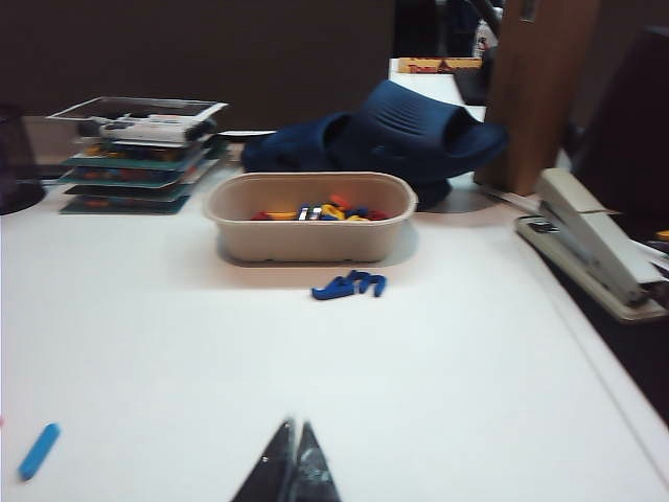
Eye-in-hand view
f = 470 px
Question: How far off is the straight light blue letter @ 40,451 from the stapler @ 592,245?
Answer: 399 mm

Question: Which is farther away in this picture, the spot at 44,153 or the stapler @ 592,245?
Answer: the spot at 44,153

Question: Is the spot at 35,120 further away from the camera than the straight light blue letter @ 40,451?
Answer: yes

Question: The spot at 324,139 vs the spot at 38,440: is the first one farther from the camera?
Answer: yes

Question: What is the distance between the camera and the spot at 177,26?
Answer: 625 mm

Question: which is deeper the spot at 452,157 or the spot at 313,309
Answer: the spot at 452,157

